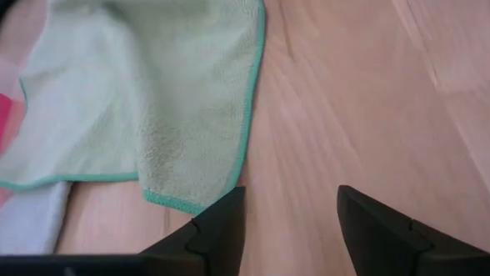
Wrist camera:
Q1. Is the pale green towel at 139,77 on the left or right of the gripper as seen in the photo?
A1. left

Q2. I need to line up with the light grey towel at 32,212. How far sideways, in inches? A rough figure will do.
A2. 9 inches left

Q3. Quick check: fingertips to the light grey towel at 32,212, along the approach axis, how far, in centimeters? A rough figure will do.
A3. around 13 centimeters

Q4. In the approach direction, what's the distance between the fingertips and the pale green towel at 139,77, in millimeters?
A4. around 175 millimeters

